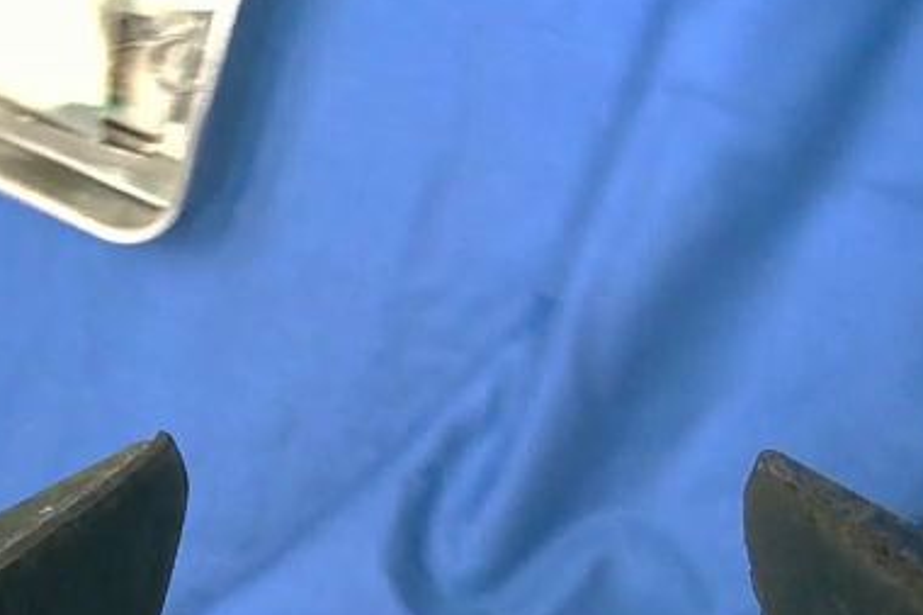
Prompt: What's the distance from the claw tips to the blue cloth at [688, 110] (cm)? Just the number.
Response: 24.5

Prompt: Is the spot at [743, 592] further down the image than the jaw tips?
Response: yes

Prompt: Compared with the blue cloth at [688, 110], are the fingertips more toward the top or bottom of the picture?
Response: bottom

